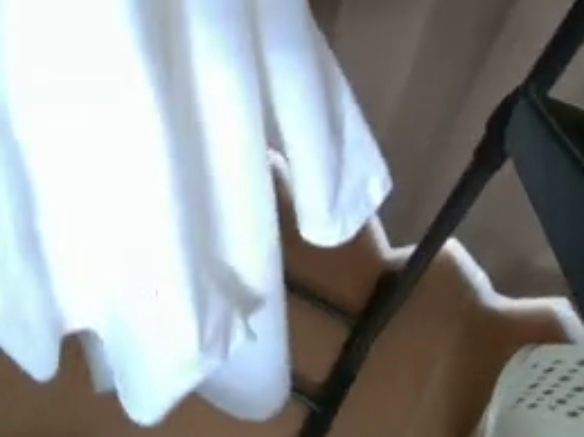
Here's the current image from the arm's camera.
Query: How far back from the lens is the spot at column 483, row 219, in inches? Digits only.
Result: 50.4
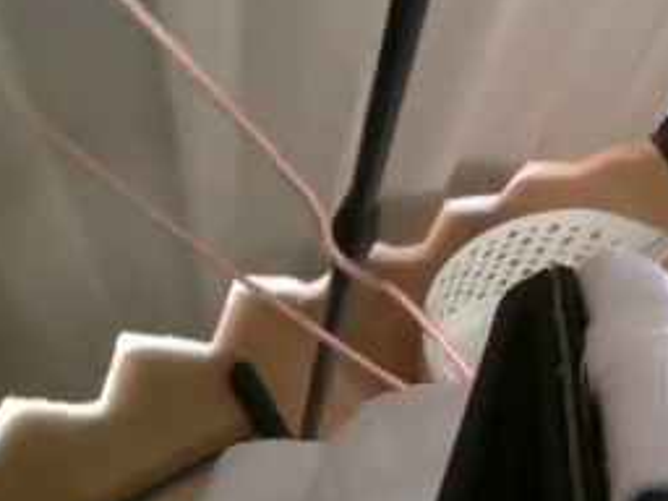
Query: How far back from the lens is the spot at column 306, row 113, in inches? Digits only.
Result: 43.4
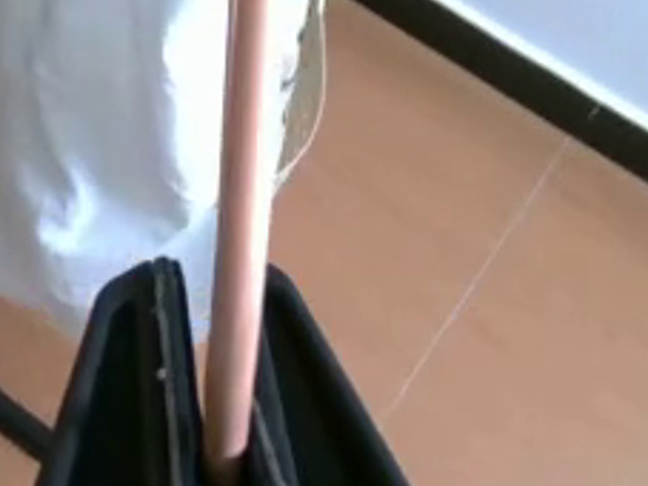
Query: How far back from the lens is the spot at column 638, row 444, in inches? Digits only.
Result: 53.9
